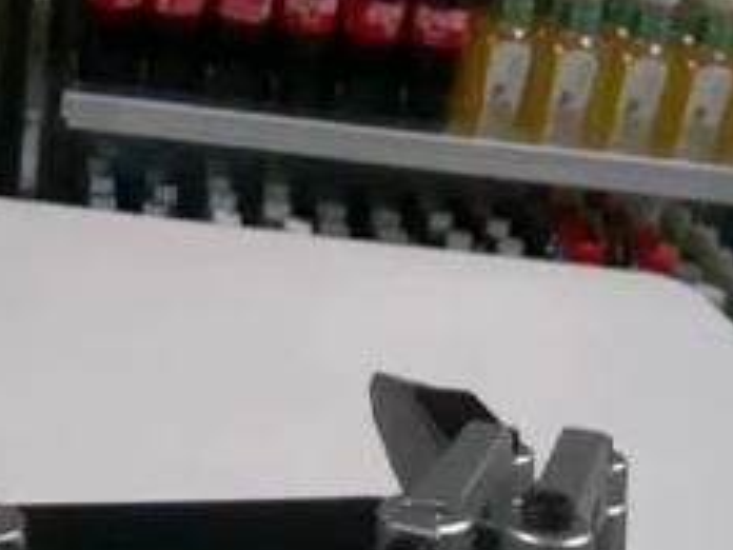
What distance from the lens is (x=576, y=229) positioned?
135.8 cm

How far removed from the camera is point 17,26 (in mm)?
977

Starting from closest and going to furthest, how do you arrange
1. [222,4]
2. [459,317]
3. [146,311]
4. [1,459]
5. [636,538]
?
[1,459] → [636,538] → [146,311] → [459,317] → [222,4]

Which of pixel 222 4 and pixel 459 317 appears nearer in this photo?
pixel 459 317

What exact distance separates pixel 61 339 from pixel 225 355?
81mm

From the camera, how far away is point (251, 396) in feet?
1.599

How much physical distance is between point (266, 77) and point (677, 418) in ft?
2.328

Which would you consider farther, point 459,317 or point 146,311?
point 459,317

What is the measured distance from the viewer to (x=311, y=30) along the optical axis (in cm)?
113.0

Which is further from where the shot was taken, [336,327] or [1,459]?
[336,327]

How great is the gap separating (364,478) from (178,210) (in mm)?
871

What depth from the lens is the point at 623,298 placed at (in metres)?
0.686

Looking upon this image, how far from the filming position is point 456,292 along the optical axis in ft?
2.107

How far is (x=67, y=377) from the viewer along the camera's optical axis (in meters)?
0.467

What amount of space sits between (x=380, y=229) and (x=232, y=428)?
86.7 centimetres

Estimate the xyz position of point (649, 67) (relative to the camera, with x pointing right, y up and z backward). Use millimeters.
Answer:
(297, 226, -1204)

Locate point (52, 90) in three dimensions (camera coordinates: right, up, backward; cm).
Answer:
(-32.2, 18.9, -103.4)

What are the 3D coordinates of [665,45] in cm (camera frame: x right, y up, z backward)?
(31.6, 25.1, -121.0)

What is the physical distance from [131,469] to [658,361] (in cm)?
31.9

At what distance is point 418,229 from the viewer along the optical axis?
4.467ft

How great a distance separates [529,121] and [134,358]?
80.9cm

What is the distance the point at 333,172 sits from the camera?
4.617ft

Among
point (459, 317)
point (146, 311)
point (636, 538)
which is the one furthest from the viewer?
point (459, 317)
